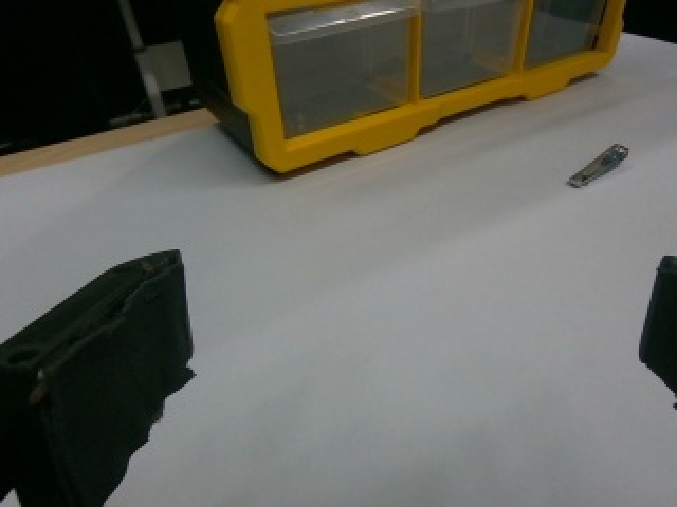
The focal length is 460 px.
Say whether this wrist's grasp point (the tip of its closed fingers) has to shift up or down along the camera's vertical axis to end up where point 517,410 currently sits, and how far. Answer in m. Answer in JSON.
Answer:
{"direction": "down", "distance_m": 0.056}

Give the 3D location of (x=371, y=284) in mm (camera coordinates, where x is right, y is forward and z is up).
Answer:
(17, 240, -16)

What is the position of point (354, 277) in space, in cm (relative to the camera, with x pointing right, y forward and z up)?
(0.9, 24.4, -1.3)

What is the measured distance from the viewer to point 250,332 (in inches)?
8.64

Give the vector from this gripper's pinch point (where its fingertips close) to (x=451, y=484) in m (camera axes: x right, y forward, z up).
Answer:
(0.021, 0.046, -0.075)

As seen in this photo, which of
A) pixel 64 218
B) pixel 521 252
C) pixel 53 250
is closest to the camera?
pixel 521 252

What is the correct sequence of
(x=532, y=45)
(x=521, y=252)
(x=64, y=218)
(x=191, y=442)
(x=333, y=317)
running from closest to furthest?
1. (x=191, y=442)
2. (x=333, y=317)
3. (x=521, y=252)
4. (x=64, y=218)
5. (x=532, y=45)

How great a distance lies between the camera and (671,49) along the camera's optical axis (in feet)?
1.712

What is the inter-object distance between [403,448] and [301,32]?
23.8 centimetres

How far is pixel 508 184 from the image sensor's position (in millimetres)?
308

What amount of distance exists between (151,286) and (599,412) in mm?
175

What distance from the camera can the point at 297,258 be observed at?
0.260m

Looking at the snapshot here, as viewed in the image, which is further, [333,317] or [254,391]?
[333,317]

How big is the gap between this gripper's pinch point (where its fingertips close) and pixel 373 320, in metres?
0.112

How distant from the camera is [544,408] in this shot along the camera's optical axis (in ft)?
0.582

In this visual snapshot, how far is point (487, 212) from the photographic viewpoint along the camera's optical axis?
28.4 centimetres

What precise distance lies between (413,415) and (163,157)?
0.286m

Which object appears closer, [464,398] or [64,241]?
[464,398]

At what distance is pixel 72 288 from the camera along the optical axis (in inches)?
9.87

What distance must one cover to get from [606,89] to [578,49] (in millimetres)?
50

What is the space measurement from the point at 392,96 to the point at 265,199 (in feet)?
0.430

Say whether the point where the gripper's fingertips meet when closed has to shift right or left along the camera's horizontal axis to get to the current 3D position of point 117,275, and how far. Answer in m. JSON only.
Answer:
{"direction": "left", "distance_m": 0.056}

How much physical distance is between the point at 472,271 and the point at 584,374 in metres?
0.076

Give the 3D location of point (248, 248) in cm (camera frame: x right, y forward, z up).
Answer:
(-5.1, 26.9, 0.3)

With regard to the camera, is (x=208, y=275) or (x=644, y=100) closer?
(x=208, y=275)

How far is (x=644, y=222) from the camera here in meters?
0.265

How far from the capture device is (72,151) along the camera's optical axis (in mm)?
400
